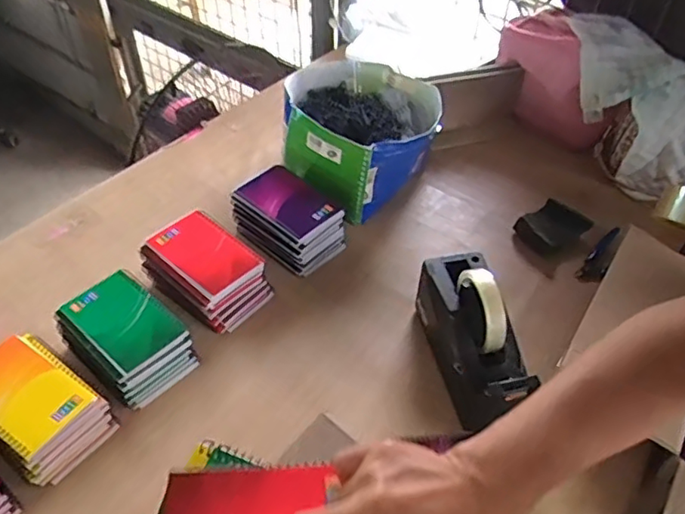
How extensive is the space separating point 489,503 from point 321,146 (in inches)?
24.04

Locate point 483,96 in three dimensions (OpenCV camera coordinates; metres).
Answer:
(0.259, -0.294, 1.066)

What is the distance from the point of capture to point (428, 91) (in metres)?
0.954

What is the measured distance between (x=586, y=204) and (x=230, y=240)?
601mm

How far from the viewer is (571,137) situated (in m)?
1.077

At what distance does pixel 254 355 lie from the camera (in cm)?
71.8

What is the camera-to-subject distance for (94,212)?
901mm

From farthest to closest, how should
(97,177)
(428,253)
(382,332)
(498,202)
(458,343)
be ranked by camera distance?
(97,177)
(498,202)
(428,253)
(382,332)
(458,343)

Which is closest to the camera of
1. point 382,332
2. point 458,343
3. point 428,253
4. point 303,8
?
point 458,343

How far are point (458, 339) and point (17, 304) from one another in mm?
554

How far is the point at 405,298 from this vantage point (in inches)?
31.78

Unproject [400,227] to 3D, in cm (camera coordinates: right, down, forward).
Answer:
(9.1, -4.6, 91.3)

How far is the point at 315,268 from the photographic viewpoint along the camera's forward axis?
833 mm

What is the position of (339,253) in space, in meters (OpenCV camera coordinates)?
(-0.004, -0.005, 0.850)

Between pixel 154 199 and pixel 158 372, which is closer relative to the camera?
pixel 158 372

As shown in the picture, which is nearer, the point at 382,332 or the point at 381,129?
the point at 382,332

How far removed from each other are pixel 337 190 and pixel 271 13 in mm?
904

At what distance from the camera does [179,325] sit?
2.205ft

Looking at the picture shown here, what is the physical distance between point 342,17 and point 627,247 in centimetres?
87.3

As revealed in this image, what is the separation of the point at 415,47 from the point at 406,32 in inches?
2.11

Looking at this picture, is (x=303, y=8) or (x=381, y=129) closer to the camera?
(x=381, y=129)

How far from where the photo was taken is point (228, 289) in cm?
70.9

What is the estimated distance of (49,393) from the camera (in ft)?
1.999
